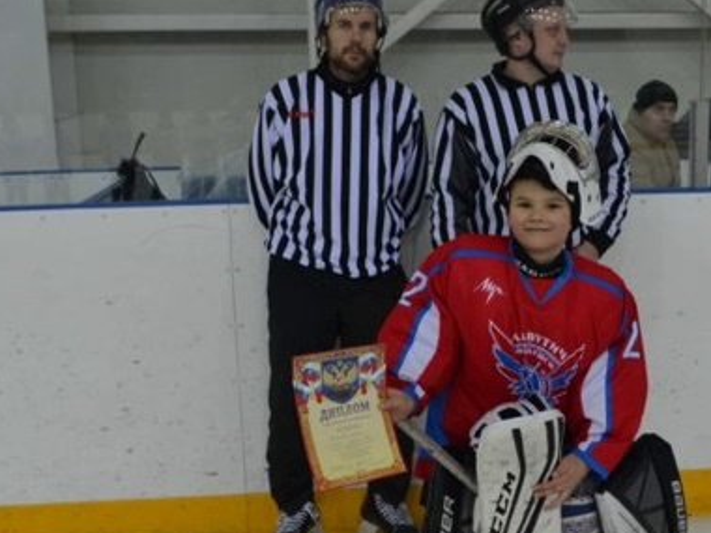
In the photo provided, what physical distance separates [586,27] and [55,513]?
1668 mm

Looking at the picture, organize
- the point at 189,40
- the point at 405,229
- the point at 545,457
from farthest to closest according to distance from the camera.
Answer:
the point at 189,40, the point at 405,229, the point at 545,457

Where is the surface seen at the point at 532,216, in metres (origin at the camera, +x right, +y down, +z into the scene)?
(0.27, -0.08, 1.91)

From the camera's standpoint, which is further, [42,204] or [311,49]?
[311,49]

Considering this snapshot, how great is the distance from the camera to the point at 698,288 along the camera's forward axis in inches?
106

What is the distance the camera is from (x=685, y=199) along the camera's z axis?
8.79ft

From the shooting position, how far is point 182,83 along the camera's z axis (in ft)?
10.6

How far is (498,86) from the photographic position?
2.41 meters

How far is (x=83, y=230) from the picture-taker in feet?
8.70

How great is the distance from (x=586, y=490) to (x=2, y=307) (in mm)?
1348

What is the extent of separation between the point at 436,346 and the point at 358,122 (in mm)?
649

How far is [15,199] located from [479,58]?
4.47ft

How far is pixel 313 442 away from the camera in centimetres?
185

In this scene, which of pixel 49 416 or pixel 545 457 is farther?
pixel 49 416

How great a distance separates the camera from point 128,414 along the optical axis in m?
2.70

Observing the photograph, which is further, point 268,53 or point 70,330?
point 268,53

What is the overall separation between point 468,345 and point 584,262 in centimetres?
23

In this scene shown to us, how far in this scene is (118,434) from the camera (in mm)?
2708

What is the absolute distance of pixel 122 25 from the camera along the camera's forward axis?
3685 millimetres

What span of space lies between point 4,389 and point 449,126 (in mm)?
1095

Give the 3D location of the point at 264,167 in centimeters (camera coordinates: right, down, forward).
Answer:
(-18, -20, 251)

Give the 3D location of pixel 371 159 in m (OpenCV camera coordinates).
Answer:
(0.03, -0.21, 2.48)

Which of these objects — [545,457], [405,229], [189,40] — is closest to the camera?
[545,457]
